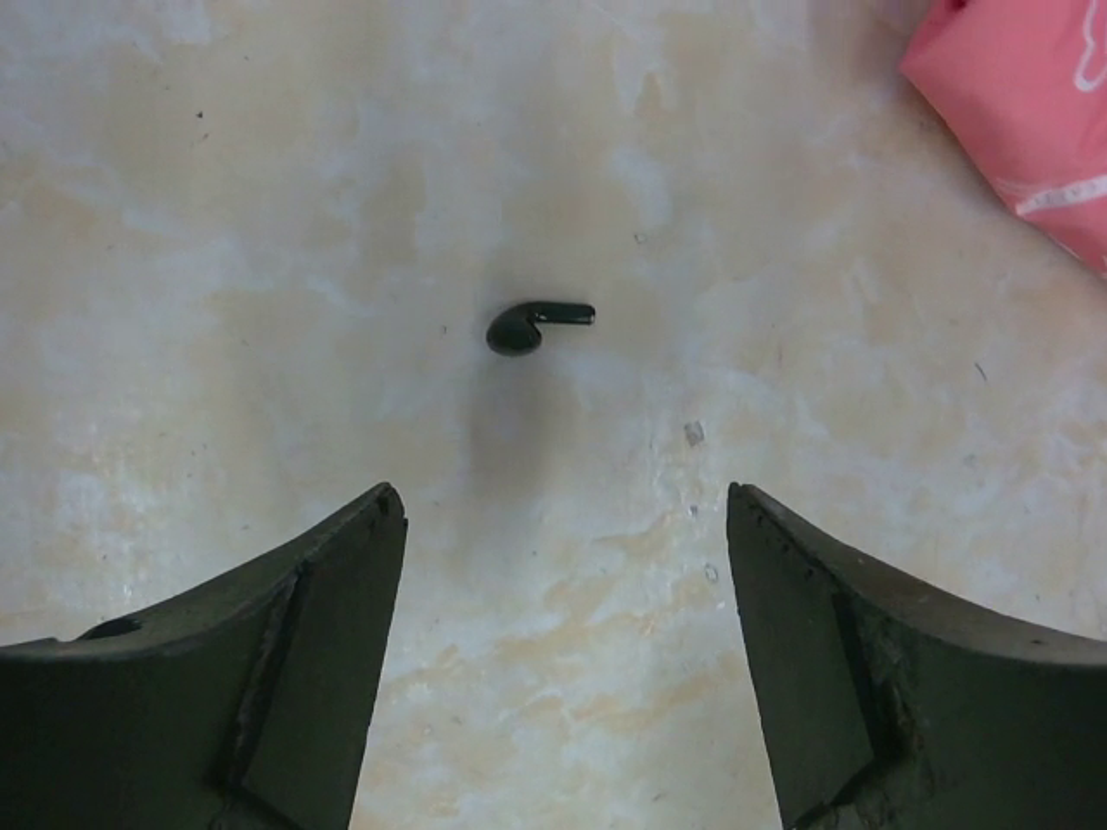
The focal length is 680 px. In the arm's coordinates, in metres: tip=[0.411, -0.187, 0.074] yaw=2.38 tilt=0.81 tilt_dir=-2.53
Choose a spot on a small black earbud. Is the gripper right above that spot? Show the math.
Small black earbud: at (512, 332)
Spot straight below the gripper: (533, 466)
Offset right in the image ≈ -0.007 m
Offset up in the image ≈ 0.039 m
Image right, in the arm's axes = (cos(yaw), sin(yaw)) = (cos(2.38), sin(2.38)) = (-0.724, 0.690)
Image up, in the arm's axes = (-sin(yaw), cos(yaw)) = (-0.690, -0.724)
Move = offset right × image right + offset up × image up = -0.007 × (-0.724, 0.690) + 0.039 × (-0.690, -0.724) = (-0.022, -0.033) m
New position = tip + move = (0.411, -0.187) + (-0.022, -0.033) = (0.389, -0.220) m
Length of the move = √((-0.022)² + (-0.033)²) = 0.040 m
Lined up (within 0.02 m)? 0.040 ≥ 0.02, so no
